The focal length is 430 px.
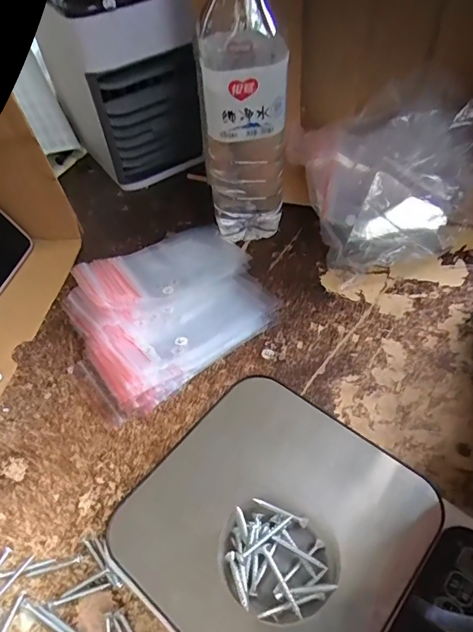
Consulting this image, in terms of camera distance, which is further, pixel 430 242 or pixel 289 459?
pixel 430 242

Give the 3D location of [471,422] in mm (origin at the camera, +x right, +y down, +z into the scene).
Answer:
(157, 72, 284)

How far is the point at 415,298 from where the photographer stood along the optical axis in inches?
14.17

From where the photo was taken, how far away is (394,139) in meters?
0.417

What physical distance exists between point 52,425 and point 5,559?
0.088 meters

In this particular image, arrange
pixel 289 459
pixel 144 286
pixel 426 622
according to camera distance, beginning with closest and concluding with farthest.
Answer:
pixel 426 622 → pixel 289 459 → pixel 144 286

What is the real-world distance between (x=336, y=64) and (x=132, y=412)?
45.3cm

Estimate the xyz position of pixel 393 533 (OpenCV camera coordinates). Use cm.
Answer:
(8.5, 11.8, 22.2)

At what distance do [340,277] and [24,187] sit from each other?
28.6 cm

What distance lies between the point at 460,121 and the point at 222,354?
12.44 inches

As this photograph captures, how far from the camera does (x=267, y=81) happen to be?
310 millimetres

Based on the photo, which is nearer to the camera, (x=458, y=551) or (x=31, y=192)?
(x=458, y=551)

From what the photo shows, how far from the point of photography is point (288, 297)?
0.367 meters

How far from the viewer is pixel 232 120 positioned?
1.068 feet

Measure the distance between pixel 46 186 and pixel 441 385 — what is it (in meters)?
0.358

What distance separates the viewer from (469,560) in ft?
0.706

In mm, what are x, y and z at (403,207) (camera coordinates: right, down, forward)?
(156, -99, 416)

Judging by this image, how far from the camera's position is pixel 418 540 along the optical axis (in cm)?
21.8

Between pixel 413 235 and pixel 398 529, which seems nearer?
pixel 398 529

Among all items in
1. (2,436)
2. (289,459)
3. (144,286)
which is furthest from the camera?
(144,286)

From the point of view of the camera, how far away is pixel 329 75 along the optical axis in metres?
0.537

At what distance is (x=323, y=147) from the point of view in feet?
1.510

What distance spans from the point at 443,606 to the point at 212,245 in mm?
320
